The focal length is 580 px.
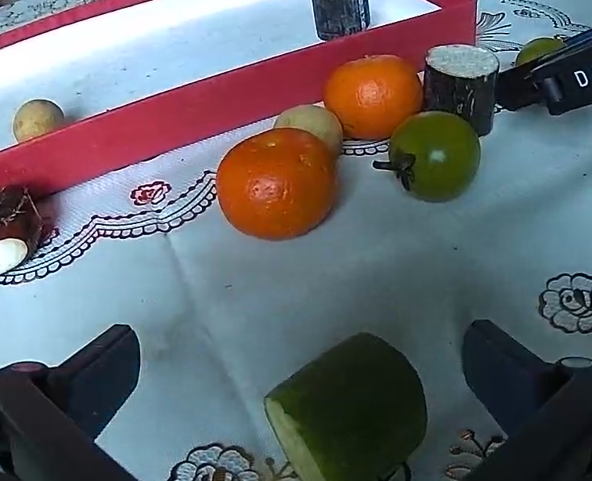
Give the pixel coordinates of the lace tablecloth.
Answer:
(582, 236)

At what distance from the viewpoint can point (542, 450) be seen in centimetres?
7.2

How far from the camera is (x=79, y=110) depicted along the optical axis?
325 mm

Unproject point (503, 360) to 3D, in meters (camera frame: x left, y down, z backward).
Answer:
(-0.042, 0.025, -0.114)

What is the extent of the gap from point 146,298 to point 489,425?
0.122 metres

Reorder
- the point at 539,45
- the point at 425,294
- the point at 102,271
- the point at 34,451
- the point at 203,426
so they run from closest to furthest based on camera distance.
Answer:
the point at 34,451
the point at 203,426
the point at 425,294
the point at 102,271
the point at 539,45

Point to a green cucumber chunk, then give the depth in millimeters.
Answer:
(348, 416), 127 millimeters

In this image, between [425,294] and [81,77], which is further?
[81,77]

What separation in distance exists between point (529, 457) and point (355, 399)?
61 mm

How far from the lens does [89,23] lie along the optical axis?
389mm

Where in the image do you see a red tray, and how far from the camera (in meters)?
(183, 99), 0.255 meters

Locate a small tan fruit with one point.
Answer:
(38, 120)

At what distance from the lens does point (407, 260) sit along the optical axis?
198 mm

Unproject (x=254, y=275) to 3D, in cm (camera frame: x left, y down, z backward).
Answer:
(1.4, 1.2, -20.3)

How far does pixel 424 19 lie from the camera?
283 mm

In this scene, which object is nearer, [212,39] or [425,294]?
[425,294]

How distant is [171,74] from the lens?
1.119 feet

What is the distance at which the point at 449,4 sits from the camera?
31.6 centimetres

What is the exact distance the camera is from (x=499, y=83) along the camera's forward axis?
0.784 feet

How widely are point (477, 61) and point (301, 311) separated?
137 mm

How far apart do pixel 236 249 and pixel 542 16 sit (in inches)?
10.91
